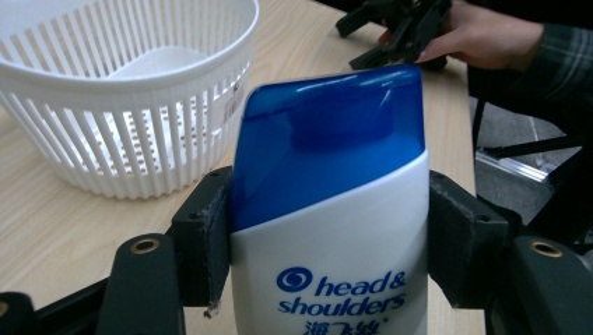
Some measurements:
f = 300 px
- depth check: point <167, 130> vs point <154, 85>, which is farther
Reply in plain English.
- That's point <167, 130>.
- Where along the depth axis is point <52, 222>, counting from the camera? Reply in plain English.
- It's 0.183 m away.
- So how far away from us is point <200, 243> in this picture? Reply in plain English.
- That's 0.068 m.
